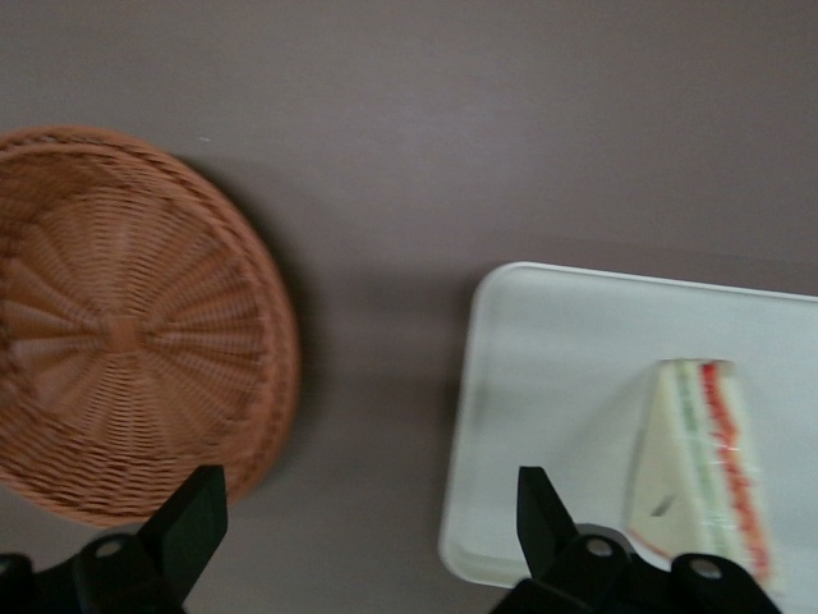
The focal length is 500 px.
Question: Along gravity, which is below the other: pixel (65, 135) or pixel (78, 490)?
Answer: pixel (78, 490)

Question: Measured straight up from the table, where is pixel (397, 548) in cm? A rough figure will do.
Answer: 0

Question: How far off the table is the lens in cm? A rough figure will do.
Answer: 36

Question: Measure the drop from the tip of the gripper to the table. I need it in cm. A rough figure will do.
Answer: 22

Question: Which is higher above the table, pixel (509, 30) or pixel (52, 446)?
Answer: pixel (52, 446)

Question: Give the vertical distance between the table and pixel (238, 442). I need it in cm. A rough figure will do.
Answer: 2

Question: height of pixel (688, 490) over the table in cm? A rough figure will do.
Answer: 7

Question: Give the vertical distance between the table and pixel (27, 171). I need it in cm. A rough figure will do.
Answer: 4

